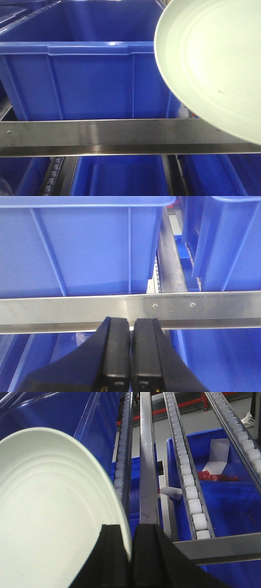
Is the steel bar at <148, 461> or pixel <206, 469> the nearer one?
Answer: That's the steel bar at <148, 461>.
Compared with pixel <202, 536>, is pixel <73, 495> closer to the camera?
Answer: Yes.
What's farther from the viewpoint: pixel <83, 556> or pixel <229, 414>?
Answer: Pixel <229, 414> is further.
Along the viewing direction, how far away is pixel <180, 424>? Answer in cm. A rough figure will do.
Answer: About 62 centimetres from the camera.
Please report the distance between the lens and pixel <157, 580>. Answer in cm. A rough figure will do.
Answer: Pixel <157, 580> sits about 8 centimetres away.
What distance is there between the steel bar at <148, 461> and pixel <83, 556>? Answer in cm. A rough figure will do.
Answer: roughly 37 centimetres
